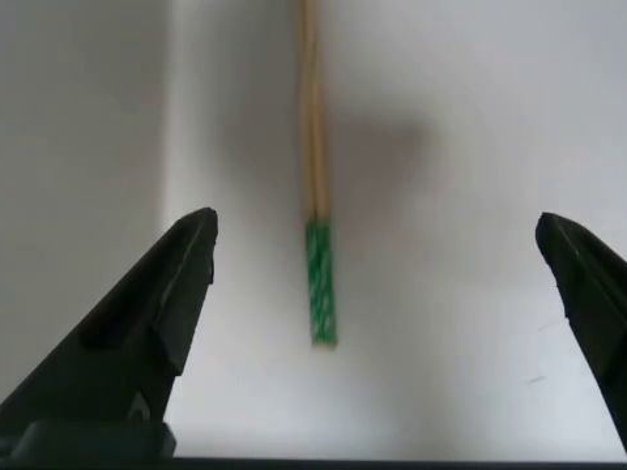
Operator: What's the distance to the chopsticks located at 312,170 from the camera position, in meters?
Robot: 0.239 meters
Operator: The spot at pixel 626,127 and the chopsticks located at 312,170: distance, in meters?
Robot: 0.171 meters
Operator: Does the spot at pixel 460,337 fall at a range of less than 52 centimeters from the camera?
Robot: Yep
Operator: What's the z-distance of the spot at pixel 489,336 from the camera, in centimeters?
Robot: 22.5 centimeters
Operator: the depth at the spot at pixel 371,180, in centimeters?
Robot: 23.4 centimeters
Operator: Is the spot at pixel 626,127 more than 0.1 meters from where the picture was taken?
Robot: Yep
